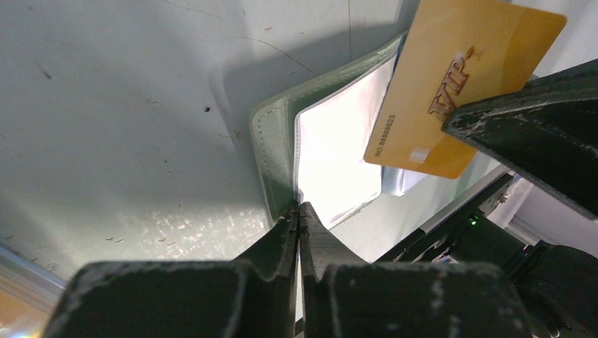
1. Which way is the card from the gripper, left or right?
right
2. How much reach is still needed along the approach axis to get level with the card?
approximately 0.036 metres
